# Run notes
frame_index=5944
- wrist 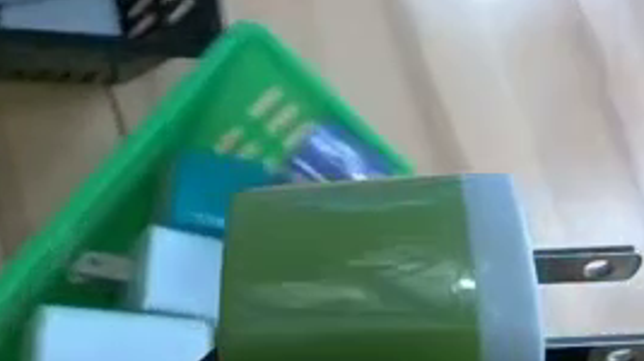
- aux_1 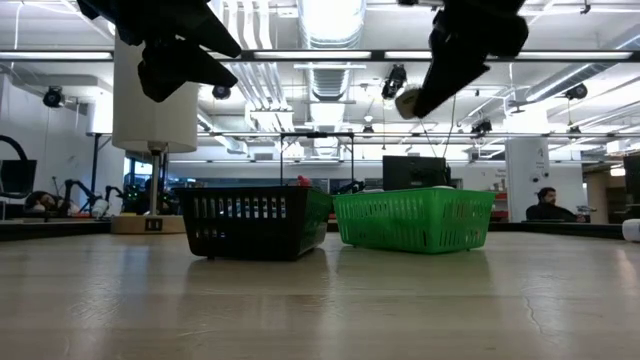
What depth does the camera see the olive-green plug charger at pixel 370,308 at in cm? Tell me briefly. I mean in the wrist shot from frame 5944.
The camera is 8.3 cm from the olive-green plug charger at pixel 370,308.
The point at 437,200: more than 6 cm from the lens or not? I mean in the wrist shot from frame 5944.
yes
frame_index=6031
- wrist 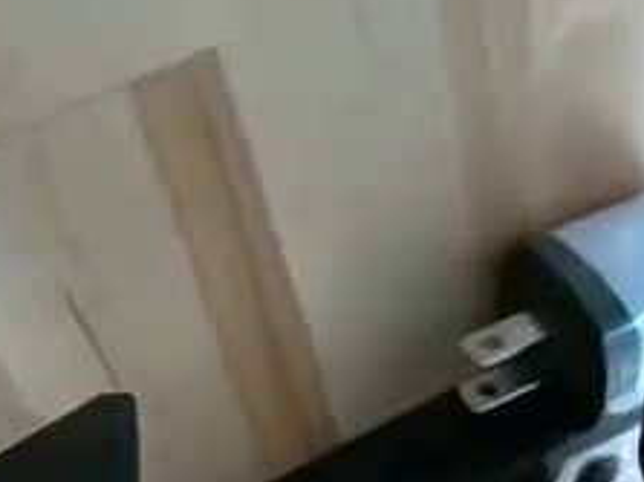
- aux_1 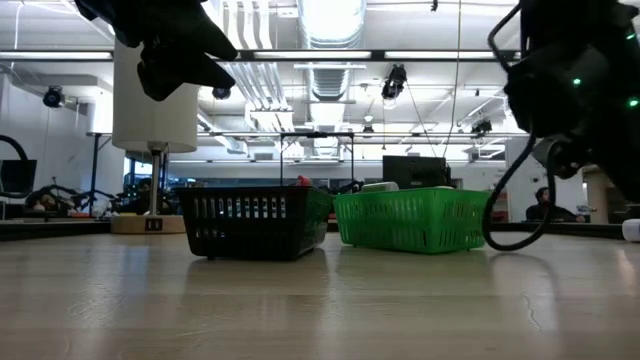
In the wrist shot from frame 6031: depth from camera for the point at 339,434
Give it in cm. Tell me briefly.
About 18.1 cm.
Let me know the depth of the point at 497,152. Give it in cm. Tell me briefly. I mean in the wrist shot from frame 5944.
32.9 cm.
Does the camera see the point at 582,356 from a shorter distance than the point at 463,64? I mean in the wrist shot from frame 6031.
no
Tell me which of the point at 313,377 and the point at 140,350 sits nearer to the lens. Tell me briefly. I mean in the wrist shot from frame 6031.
Looks like the point at 140,350.
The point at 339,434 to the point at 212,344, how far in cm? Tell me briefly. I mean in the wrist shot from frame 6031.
It's about 4.4 cm.
